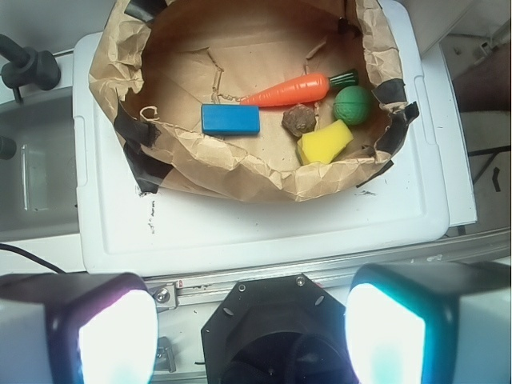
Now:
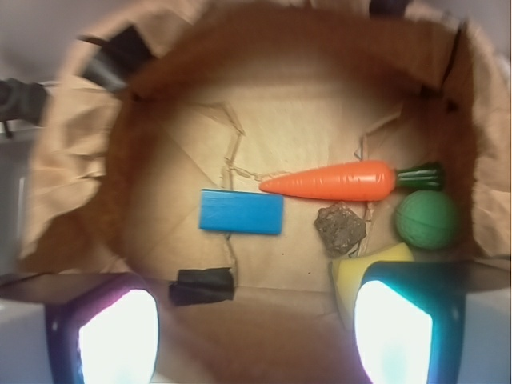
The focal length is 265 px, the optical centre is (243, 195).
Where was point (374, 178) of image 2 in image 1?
[315, 83]
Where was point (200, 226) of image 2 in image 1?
[204, 131]
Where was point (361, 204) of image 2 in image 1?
[310, 105]
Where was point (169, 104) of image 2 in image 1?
[164, 55]
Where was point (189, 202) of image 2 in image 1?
[189, 122]
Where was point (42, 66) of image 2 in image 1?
[50, 37]
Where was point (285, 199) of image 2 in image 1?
[259, 110]
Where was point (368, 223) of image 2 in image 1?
[317, 117]
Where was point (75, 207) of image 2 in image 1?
[133, 93]
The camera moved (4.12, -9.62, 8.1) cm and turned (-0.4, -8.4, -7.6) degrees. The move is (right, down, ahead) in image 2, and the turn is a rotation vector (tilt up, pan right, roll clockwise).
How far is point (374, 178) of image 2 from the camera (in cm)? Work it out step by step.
In image 1: (315, 83)
Lens distortion: small
With the camera's turn undone = (315, 83) rotated by (0.4, 8.4, 7.6) degrees = (375, 88)
Shift in y = 88 − 178 = -90 px
Pixels from centre = 88 − 195 = -107 px
Depth = (focal length × move down − pixels from centre × move ahead) ÷ shift = (265 × (-9.62) − (-107) × 8.1) ÷ (-90) = (-2549.3 − (-866.7)) ÷ (-90) = -1682.6 ÷ (-90) = 18.7 cm
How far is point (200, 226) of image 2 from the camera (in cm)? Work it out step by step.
In image 1: (204, 131)
Lens distortion: small
With the camera's turn undone = (204, 131) rotated by (0.4, 8.4, 7.6) degrees = (252, 128)
Shift in y = 128 − 226 = -98 px
Pixels from centre = 128 − 195 = -67 px
Depth = (focal length × move down − pixels from centre × move ahead) ÷ shift = (265 × (-9.62) − (-67) × 8.1) ÷ (-98) = (-2549.3 − (-542.7)) ÷ (-98) = -2006.6 ÷ (-98) = 20.5 cm
